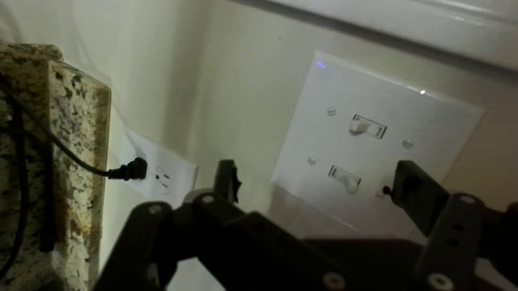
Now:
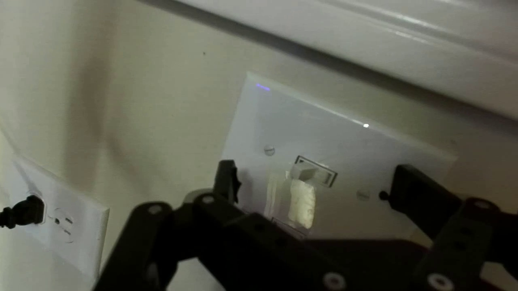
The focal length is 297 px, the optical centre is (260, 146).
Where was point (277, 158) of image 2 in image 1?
[337, 117]
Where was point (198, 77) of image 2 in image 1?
[275, 57]
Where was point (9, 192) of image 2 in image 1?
[118, 156]
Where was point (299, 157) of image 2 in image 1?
[356, 116]
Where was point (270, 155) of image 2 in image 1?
[332, 115]
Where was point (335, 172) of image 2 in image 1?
[385, 126]
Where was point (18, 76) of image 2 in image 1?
[130, 65]
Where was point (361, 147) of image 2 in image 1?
[407, 105]
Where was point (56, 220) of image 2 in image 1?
[157, 176]
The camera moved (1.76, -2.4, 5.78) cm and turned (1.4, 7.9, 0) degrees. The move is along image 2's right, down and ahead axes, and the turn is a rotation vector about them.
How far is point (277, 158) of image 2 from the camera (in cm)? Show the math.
Same point in image 1: (337, 117)
Lens distortion: small
Corrected for the turn = (337, 117) rotated by (-1.4, -7.9, 0) degrees = (294, 125)
Parallax in y = 125 - 158 = -33 px
Pixels from centre = 125 - 146 = -21 px
Depth = (focal length * move down - pixels from centre * move ahead) / parallax = (297 * (-2.4) - (-21) * 5.78) / (-33) = (-712.8 - (-121.38)) / (-33) = -591.42 / (-33) = 17.9 cm
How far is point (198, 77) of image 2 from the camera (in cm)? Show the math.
Same point in image 1: (275, 57)
Lens distortion: small
Corrected for the turn = (275, 57) rotated by (-1.4, -7.9, 0) degrees = (234, 65)
Parallax in x = 234 - 198 = 36 px
Pixels from centre = 234 - 260 = -26 px
Depth = (focal length * move right - pixels from centre * move ahead) / parallax = (297 * 1.76 - (-26) * 5.78) / 36 = (522.72 - (-150.28)) / 36 = 673 / 36 = 18.7 cm
